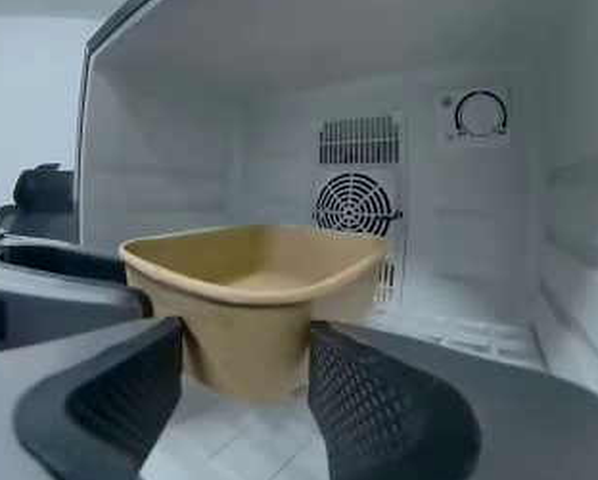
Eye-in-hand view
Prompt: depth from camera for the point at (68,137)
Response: 176.3 centimetres

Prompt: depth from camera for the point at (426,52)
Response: 19.9 centimetres

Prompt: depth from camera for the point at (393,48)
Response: 19.7 centimetres

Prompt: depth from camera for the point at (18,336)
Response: 8.3 centimetres

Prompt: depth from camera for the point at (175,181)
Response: 30.9 centimetres

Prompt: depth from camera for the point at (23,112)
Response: 153.2 centimetres

